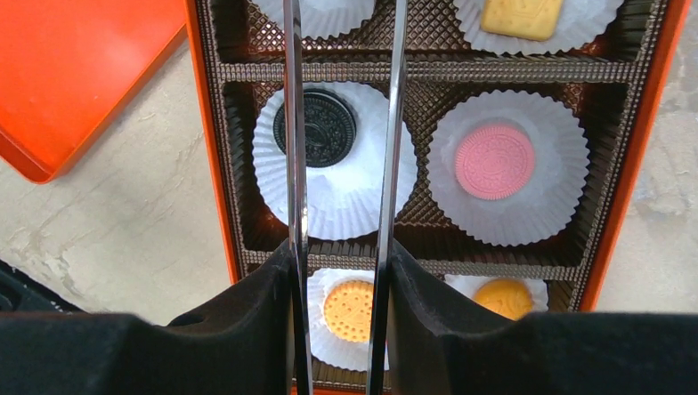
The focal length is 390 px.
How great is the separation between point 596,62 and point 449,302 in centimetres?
14.2

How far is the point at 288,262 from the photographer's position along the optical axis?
0.376 feet

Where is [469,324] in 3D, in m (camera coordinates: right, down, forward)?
(0.021, 0.023, 0.068)

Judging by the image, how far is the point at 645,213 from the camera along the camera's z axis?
0.771 ft

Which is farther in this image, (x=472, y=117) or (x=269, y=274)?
(x=472, y=117)

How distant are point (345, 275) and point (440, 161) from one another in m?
0.108

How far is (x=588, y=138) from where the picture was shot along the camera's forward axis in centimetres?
19.6

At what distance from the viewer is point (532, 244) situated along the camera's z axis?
0.220m

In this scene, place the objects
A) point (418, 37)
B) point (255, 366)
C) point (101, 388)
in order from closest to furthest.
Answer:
point (101, 388) → point (255, 366) → point (418, 37)

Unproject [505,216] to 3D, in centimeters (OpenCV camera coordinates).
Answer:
(9.2, 1.1, 22.8)

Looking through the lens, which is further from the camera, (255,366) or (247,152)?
(247,152)

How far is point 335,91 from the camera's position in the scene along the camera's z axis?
0.682 feet

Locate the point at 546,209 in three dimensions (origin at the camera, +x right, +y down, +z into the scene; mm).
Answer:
(112, 7, 219)

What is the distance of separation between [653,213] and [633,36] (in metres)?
0.123

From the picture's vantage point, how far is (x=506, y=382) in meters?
0.044

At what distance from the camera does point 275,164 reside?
0.746 feet

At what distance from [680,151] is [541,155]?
0.081m

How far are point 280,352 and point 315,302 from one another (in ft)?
0.623

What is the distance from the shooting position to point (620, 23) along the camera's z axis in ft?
0.571

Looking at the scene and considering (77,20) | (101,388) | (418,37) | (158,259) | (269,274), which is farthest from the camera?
(158,259)

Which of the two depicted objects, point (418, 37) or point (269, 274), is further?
point (418, 37)

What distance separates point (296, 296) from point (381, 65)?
0.364 ft

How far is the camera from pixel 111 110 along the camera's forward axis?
0.236 meters
